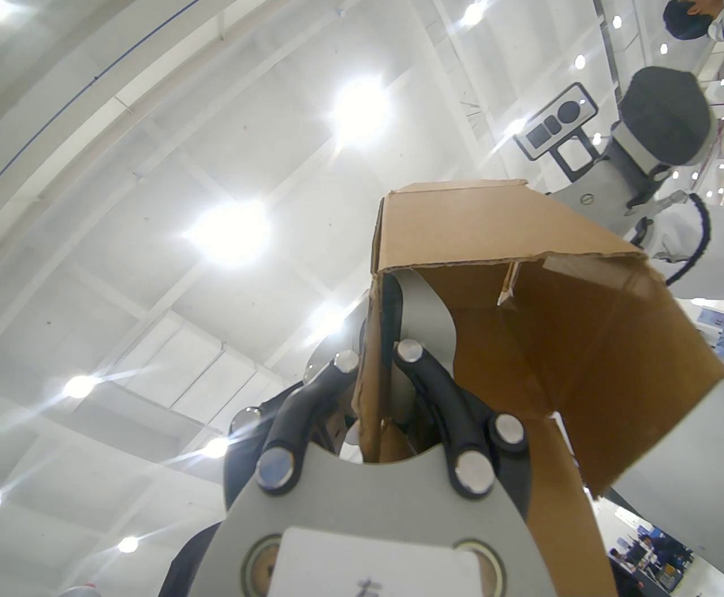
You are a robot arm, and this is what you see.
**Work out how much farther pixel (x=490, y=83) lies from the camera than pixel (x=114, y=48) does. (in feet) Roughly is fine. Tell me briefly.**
Close to 4 feet.

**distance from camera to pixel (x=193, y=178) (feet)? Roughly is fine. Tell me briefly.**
It's about 12 feet away.

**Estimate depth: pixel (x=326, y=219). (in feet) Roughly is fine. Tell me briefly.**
That's 13 feet.

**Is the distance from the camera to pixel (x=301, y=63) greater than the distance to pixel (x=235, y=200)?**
Nope

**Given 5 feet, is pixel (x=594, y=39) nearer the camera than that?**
Nope

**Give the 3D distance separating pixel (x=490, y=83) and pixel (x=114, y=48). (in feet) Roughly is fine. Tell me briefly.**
My estimate is 15 feet.

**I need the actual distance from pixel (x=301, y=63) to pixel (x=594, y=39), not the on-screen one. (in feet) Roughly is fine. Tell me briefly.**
Straight line: 14 feet.

